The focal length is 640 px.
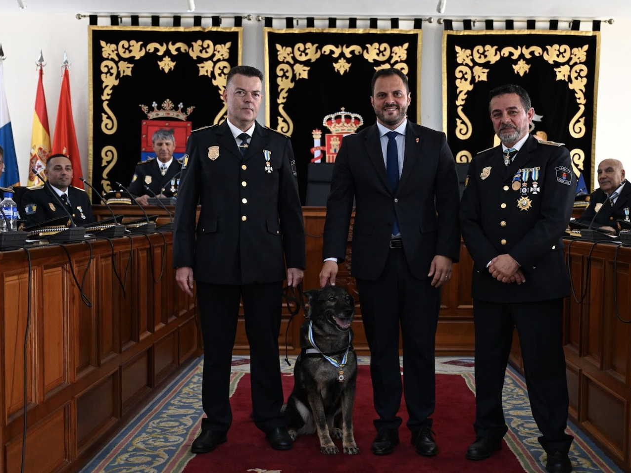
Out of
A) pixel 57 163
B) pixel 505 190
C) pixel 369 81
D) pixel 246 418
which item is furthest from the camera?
pixel 369 81

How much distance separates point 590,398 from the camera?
2.91m

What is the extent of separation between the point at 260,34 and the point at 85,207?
2.89m

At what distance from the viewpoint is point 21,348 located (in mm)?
2080

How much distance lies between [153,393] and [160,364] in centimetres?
25

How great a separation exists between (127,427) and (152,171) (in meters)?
3.72

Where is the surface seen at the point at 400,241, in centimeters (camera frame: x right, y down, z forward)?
(33, 2, 251)

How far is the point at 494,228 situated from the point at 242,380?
2116mm

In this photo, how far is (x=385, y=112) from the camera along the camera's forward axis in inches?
99.7

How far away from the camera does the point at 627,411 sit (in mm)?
2447

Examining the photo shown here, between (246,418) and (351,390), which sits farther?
(246,418)

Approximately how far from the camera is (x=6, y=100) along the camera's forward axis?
6991 millimetres

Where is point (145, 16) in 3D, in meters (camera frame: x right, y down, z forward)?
(-1.82, -2.37, 6.97)

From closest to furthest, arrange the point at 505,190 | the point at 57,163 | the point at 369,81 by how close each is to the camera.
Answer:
the point at 505,190 < the point at 57,163 < the point at 369,81

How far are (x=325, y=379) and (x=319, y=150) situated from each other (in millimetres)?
4511

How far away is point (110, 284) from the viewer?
9.42 ft

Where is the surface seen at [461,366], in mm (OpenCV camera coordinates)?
(1007, 899, 4386)

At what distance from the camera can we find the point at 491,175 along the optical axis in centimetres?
251

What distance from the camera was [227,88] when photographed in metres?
2.64

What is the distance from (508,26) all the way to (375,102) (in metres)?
4.98

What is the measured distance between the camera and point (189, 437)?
2889 mm

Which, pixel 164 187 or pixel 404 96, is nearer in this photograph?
pixel 404 96

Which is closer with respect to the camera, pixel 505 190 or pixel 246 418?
pixel 505 190
